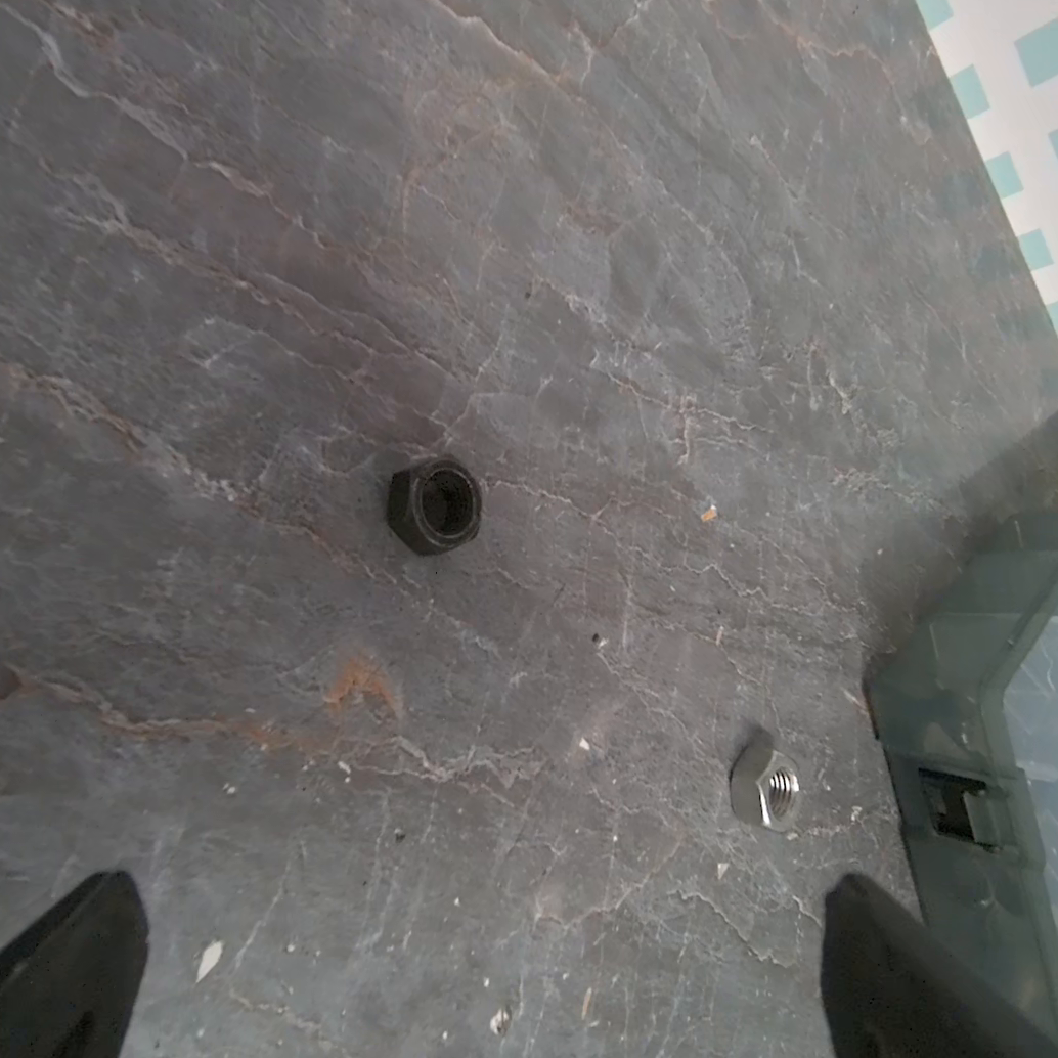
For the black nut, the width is 2.4 cm.
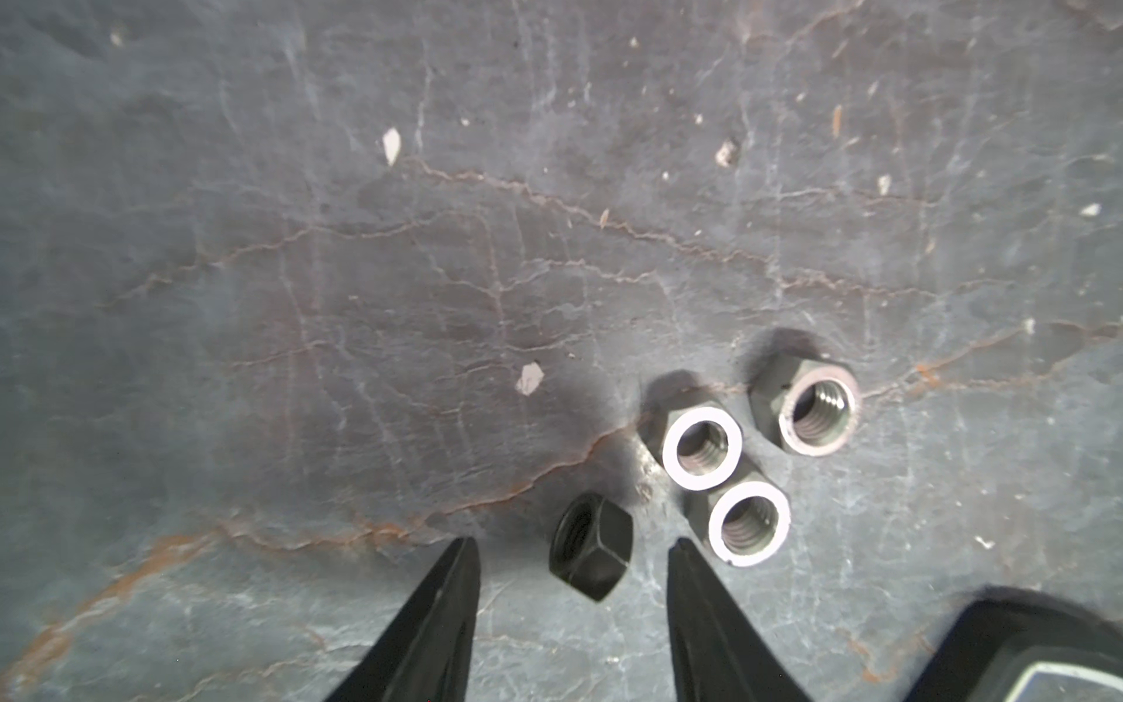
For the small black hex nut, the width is 2.1 cm.
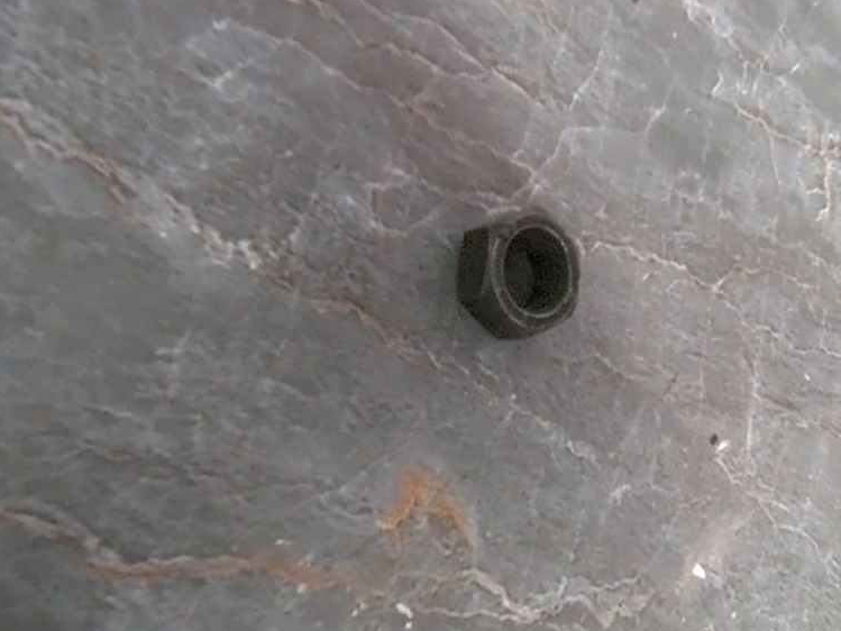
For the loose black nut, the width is 2.4 cm.
